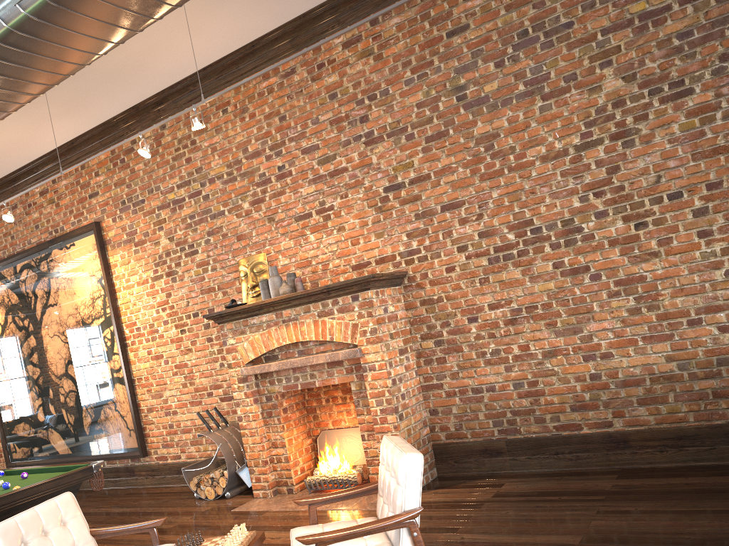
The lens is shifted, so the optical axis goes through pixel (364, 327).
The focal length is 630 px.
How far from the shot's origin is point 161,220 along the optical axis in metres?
7.32

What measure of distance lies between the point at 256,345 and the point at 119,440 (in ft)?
10.6

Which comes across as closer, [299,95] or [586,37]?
[586,37]

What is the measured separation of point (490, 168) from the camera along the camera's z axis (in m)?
5.22

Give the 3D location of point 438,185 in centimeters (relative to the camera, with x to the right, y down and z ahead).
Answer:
(64, -123, 548)

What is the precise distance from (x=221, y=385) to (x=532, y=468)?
3561 mm

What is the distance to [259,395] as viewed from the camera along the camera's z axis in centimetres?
624

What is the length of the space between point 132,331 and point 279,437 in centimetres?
280

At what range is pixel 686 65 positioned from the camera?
441 cm

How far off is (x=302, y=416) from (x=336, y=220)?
6.59ft

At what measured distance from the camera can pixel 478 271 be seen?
17.7 ft

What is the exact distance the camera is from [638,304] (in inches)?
187

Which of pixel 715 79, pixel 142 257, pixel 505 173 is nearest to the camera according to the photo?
pixel 715 79

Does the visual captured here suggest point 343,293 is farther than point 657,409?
Yes

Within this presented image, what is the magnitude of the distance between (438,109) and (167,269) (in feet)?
12.2

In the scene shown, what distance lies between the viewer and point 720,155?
4.37 m

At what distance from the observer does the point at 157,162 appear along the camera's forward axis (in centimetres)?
724

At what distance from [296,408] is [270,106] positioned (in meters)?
3.04

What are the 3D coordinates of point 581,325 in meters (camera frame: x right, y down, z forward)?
(1.71, -0.01, 4.99)

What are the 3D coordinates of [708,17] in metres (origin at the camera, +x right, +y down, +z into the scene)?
(2.35, -2.12, 4.31)

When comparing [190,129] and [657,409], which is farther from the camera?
[190,129]

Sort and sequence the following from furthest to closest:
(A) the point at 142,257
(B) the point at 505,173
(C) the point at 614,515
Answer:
(A) the point at 142,257 → (B) the point at 505,173 → (C) the point at 614,515

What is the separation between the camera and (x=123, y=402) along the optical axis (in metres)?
7.99
